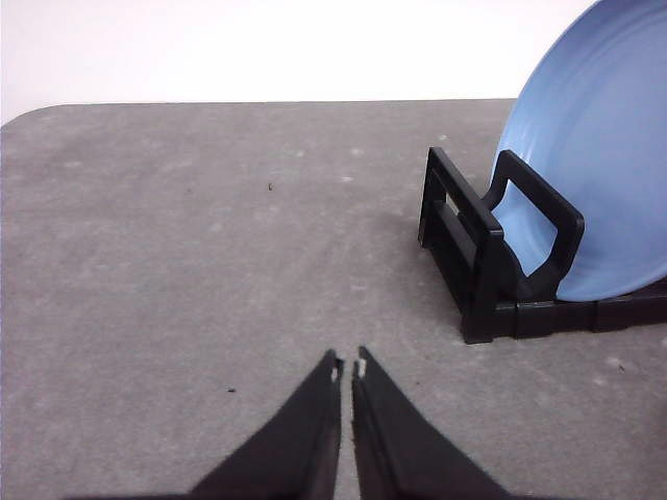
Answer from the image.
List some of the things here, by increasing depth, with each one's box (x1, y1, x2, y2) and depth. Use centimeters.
- black dish rack: [419, 148, 667, 344]; 26.7 cm
- light blue plate: [494, 0, 667, 301]; 33.1 cm

